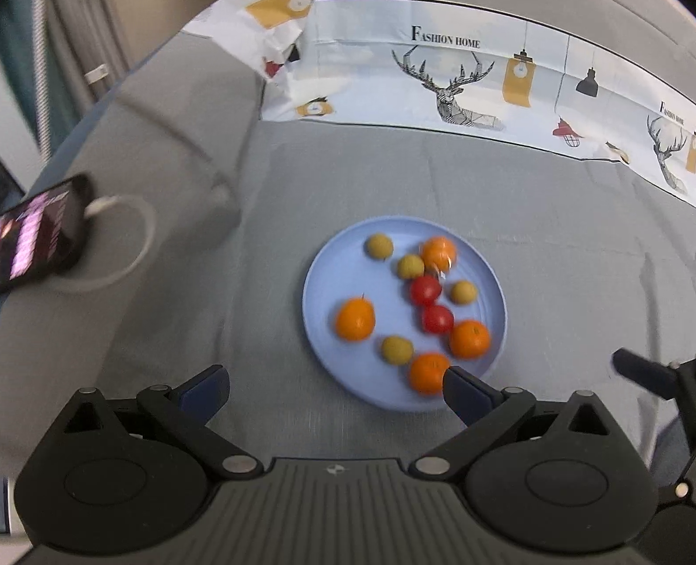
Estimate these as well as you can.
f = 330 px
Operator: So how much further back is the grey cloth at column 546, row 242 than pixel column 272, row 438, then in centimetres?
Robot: Approximately 11.4 cm.
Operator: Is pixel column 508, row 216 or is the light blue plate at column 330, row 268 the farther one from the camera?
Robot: Pixel column 508, row 216 lies farther out.
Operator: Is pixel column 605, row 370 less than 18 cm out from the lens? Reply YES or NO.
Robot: NO.
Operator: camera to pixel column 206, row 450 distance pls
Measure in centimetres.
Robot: It's 6.2 cm away.
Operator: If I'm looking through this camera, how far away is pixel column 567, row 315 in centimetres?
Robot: It's 31.6 cm away.
